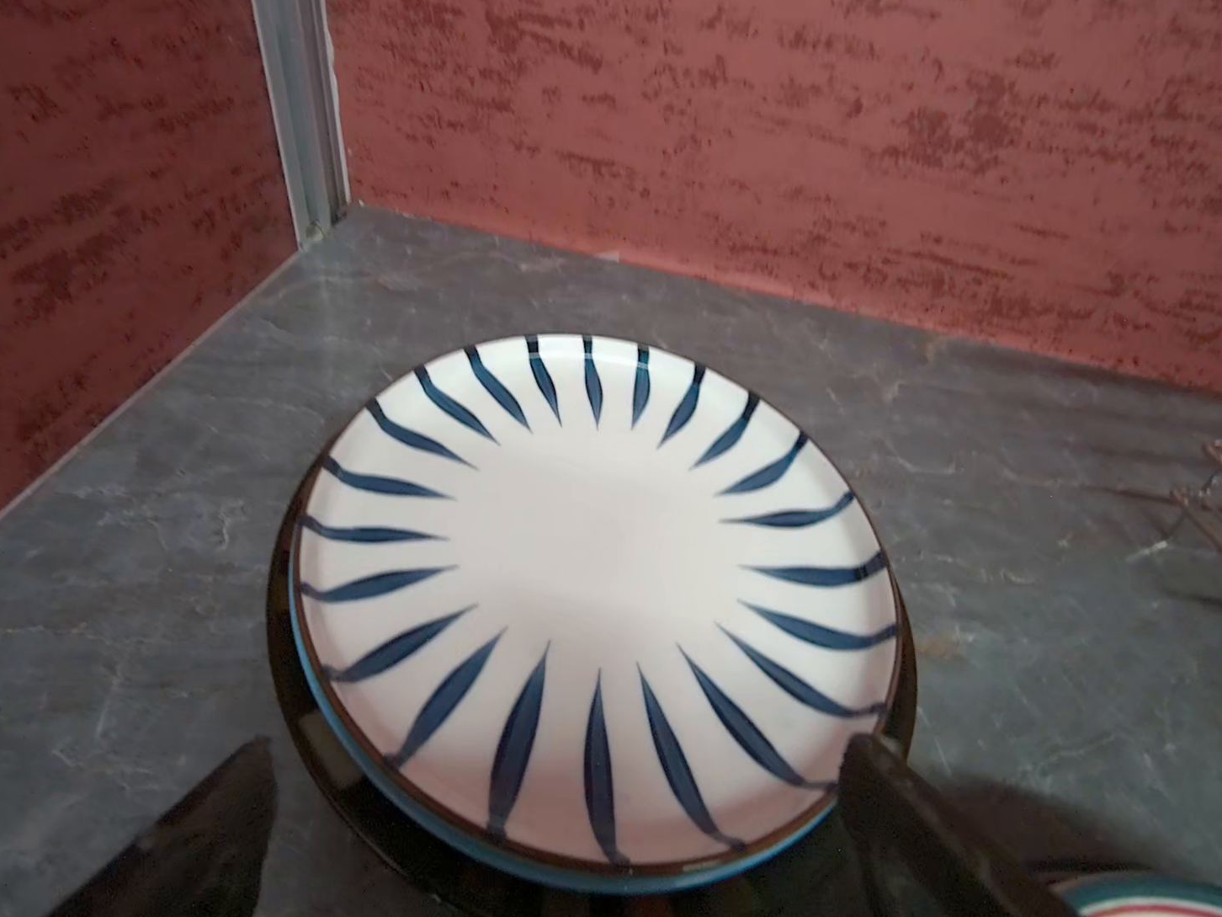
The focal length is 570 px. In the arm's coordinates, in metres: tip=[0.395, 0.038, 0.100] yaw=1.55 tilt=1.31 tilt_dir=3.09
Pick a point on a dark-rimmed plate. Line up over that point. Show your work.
Dark-rimmed plate: pixel (628, 909)
Going straight down, the gripper lands at: (526, 869)
Error right in the picture ~ 0.025 m
Error up in the picture ~ -0.004 m
Picture right, in the arm's axes = (cos(yaw), sin(yaw)) = (cos(1.55), sin(1.55)) = (0.021, 1.000)
Picture up, in the arm's axes = (-sin(yaw), cos(yaw)) = (-1.000, 0.021)
Move = error right * picture right + error up * picture up = 0.025 * (0.021, 1.000) + (-0.004) * (-1.000, 0.021) = (0.005, 0.025) m
New position = tip + move = (0.395, 0.038) + (0.005, 0.025) = (0.400, 0.063) m
Distance to move = sqrt(0.005**2 + 0.025**2) = 0.025 m
Lined up before the move (within 0.02 m)? 0.025 >= 0.02, so no
